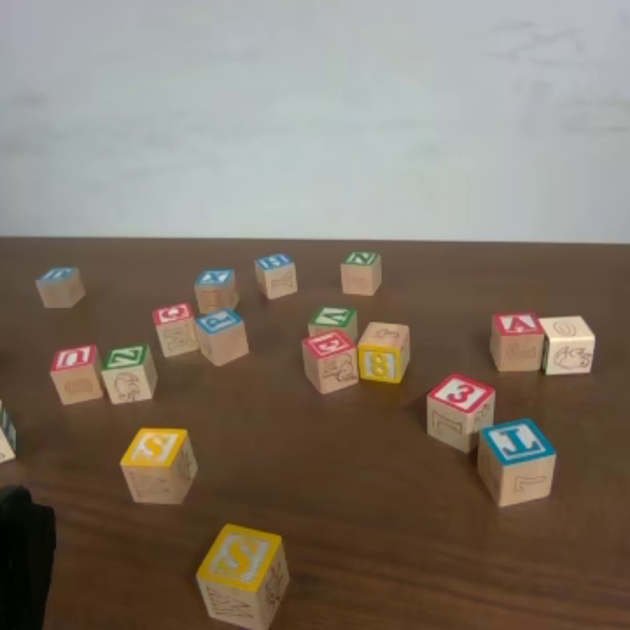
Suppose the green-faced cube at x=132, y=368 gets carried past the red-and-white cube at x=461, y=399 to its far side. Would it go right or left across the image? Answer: Right.
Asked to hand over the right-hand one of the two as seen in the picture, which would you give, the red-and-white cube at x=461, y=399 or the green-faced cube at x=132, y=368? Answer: The red-and-white cube.
